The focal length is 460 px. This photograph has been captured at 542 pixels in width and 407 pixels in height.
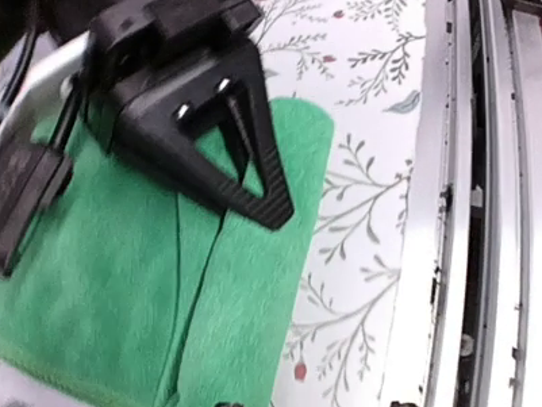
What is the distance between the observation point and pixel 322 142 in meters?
0.21

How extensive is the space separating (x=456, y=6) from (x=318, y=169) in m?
0.19

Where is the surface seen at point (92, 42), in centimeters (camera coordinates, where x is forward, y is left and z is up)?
(14.2, 6.1, 5.4)

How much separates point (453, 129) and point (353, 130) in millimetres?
60

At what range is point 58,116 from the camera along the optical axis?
0.569 feet

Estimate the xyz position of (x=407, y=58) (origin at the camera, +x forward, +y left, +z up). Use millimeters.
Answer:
(268, -84, 90)

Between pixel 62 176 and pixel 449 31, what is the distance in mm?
253

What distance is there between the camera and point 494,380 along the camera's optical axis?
18.1 cm

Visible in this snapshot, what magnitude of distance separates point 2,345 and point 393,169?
0.712 feet

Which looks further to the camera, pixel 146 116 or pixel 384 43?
pixel 384 43

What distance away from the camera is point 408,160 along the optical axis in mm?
235

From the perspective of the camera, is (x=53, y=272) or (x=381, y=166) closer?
(x=53, y=272)

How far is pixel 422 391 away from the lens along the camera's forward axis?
191mm

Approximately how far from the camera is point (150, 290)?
0.648 ft

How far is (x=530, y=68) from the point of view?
26.0cm

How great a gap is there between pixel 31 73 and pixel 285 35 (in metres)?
0.18

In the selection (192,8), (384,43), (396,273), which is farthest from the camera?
(384,43)

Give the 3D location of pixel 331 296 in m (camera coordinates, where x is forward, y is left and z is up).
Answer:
(0.206, -0.027, -0.043)

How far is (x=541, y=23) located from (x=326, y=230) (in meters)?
0.23

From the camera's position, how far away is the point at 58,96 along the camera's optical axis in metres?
0.17

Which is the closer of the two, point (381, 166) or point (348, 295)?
point (348, 295)

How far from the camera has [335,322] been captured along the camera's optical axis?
201mm

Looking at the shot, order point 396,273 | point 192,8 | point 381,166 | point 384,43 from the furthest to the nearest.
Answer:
point 384,43 > point 381,166 > point 396,273 > point 192,8
